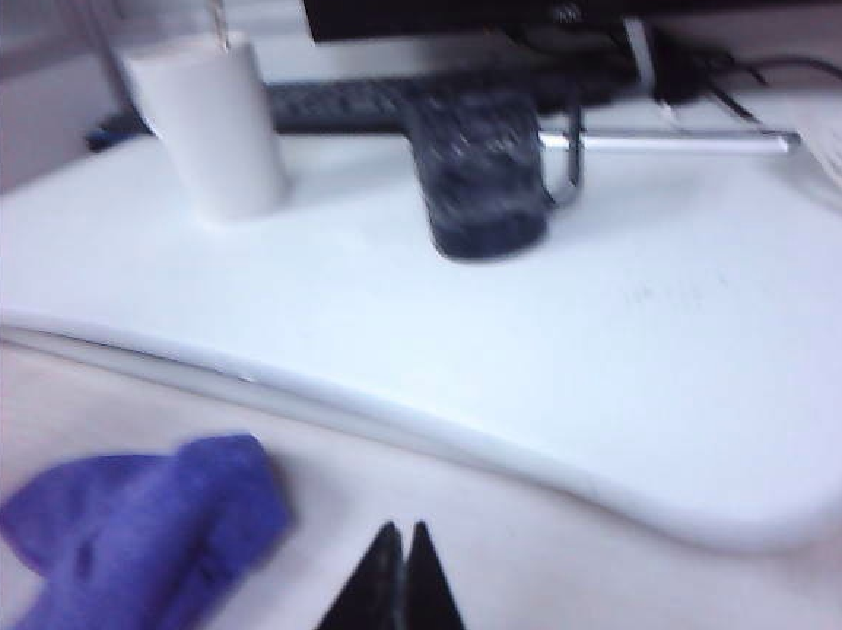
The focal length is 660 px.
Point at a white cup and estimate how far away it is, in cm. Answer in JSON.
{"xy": [199, 91], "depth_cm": 44.5}
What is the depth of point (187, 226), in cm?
50.5
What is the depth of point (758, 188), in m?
0.41
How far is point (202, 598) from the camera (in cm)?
26.4
